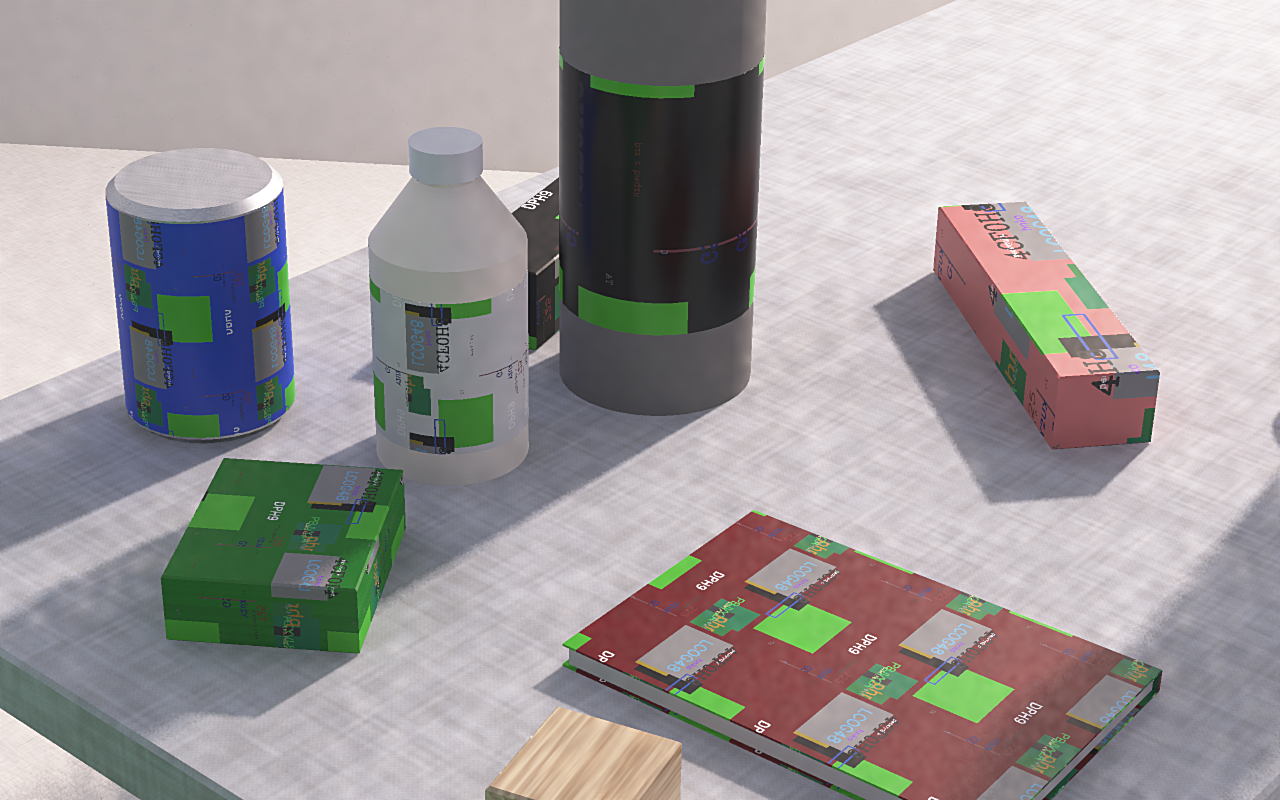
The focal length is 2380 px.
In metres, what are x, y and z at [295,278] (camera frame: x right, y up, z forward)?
(-0.170, 0.060, 1.175)

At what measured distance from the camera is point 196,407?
1.015 metres

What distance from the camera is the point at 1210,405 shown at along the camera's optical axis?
1073mm

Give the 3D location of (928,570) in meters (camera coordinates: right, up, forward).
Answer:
(0.115, -0.068, 0.947)

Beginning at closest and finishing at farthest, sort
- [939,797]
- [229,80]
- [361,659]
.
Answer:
[939,797] < [361,659] < [229,80]

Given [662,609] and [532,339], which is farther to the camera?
[532,339]

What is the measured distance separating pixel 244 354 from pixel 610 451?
161 mm

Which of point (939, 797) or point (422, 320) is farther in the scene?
point (422, 320)

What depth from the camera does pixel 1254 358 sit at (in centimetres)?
111.5

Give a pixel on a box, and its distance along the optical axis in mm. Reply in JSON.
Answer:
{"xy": [285, 556], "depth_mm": 894}

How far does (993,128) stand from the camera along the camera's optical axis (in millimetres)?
1366

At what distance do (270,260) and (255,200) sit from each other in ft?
0.095

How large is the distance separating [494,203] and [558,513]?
130mm

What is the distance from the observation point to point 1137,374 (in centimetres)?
102.3

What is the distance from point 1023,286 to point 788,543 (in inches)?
8.72

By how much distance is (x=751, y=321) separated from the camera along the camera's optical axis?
107.2 cm

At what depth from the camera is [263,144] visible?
335.2 cm

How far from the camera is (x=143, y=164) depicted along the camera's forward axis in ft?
3.335
